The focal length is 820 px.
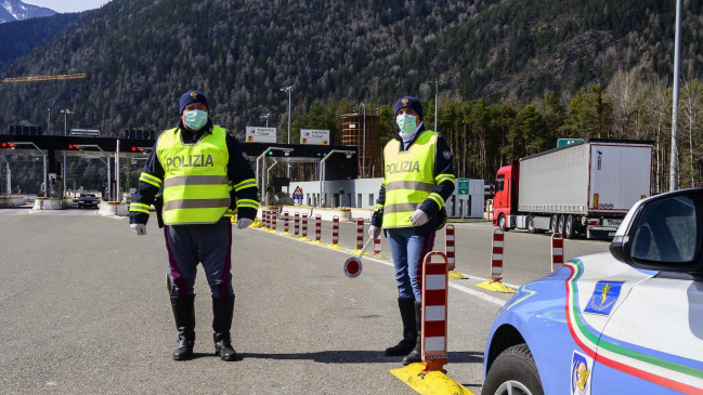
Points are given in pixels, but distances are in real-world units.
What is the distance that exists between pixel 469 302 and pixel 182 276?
4367 mm

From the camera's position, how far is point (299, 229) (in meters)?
28.4

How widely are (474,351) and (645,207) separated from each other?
493 centimetres

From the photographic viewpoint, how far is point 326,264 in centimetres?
1622

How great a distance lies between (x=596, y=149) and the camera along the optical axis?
95.0 ft

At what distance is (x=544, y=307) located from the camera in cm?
280

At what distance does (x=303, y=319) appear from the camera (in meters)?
8.70

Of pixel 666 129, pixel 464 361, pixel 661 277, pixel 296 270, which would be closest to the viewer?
pixel 661 277

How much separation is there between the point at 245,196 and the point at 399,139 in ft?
4.40

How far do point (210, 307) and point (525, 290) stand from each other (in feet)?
23.1

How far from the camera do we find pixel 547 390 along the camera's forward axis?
8.44ft

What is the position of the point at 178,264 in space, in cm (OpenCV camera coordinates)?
(-137, 54, 671)

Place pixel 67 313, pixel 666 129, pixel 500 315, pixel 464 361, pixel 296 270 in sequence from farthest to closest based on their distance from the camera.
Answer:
1. pixel 666 129
2. pixel 296 270
3. pixel 67 313
4. pixel 464 361
5. pixel 500 315

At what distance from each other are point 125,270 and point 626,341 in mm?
13088

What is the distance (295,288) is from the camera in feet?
38.7

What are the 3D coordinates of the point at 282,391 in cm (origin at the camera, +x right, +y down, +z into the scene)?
(-45, 128, 545)

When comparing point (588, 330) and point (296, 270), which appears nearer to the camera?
point (588, 330)

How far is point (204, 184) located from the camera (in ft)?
21.7

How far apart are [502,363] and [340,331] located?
16.3ft

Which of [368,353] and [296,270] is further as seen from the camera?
[296,270]

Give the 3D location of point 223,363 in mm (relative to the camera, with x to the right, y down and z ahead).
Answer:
(-986, 1292, 6484)

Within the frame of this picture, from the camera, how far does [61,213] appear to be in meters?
56.4

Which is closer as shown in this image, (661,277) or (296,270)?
(661,277)
